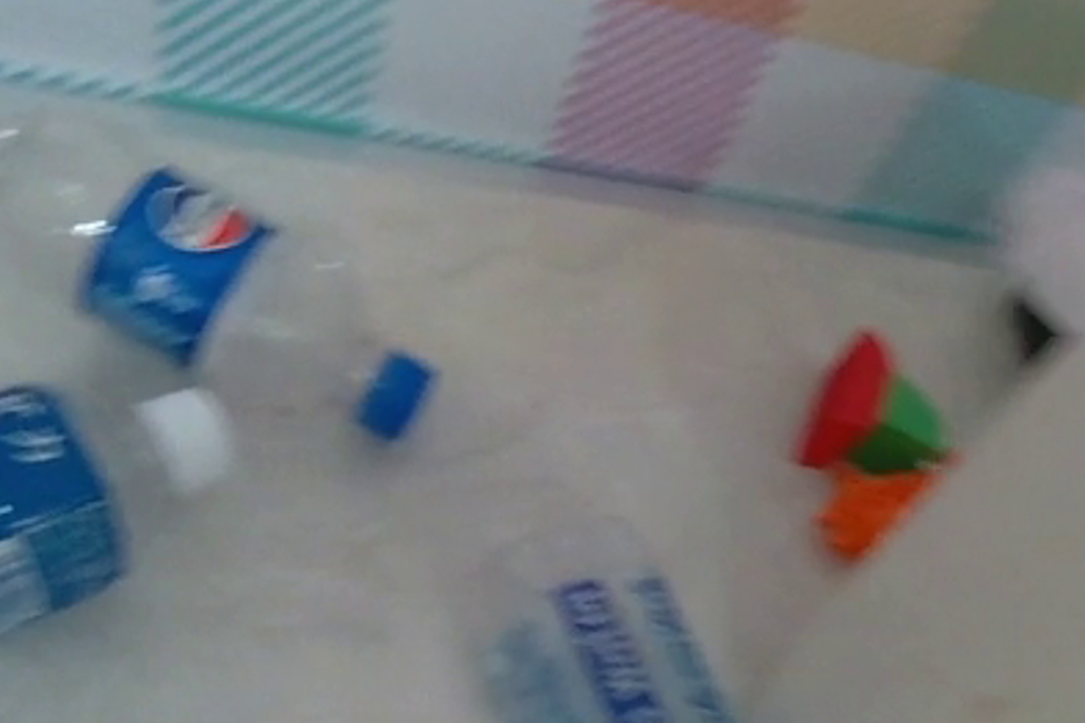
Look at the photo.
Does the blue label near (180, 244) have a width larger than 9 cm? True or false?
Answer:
false
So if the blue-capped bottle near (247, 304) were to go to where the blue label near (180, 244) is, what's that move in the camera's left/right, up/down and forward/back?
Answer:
left by 2.0 cm, up by 1.9 cm and back by 0.3 cm
